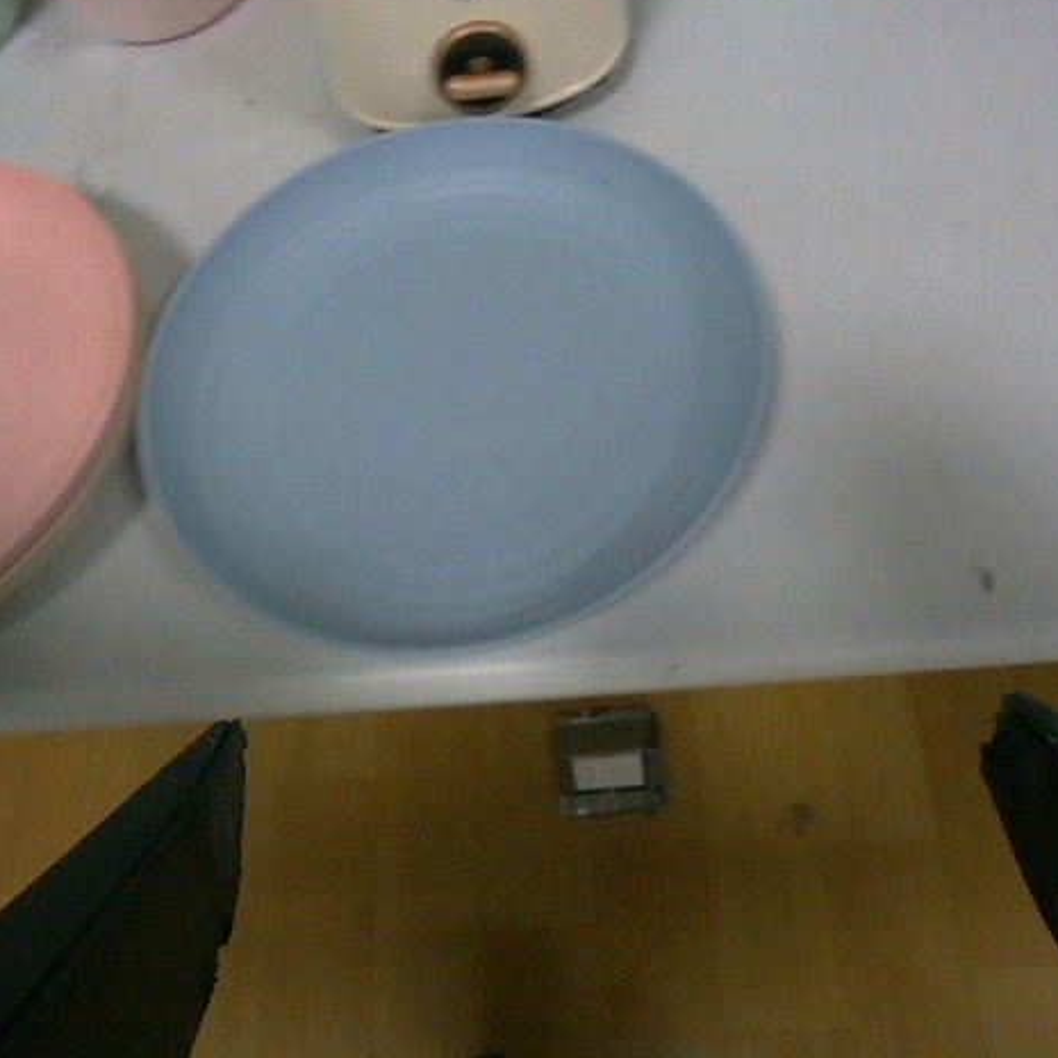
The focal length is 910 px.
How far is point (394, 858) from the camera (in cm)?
101.0
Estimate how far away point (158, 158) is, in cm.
42.5
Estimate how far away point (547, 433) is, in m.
0.324
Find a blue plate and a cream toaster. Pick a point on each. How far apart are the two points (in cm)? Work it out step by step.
Blue plate: pixel (456, 385), depth ≈ 33.9 cm
Cream toaster: pixel (426, 44), depth ≈ 34.9 cm
Gap across the image ≈ 13.5 cm
Depth gap = 34.9 - 33.9 = 1.0 cm
Distance = √(gap across the image² + depth gap²) = √(13.5² + 1.0²) = 13.5 cm
